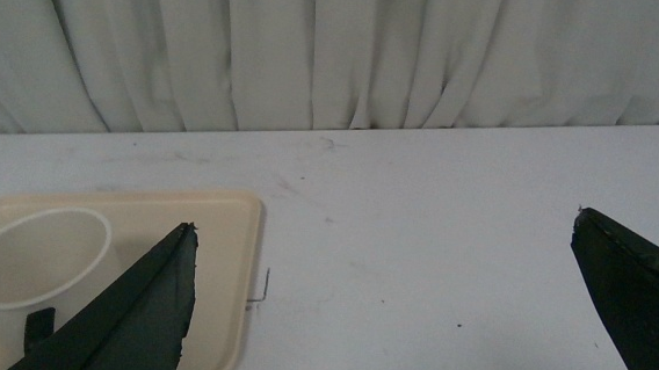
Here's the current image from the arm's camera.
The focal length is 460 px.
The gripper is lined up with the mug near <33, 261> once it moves 246 millimeters to the left and 211 millimeters down.
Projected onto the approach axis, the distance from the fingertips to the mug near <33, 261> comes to 185 millimeters.
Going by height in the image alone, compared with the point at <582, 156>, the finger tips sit lower.
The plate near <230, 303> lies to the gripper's left.
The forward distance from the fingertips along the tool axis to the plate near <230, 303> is 184 millimeters.
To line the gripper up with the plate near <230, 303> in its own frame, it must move 259 millimeters down.
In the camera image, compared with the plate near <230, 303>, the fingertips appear higher.
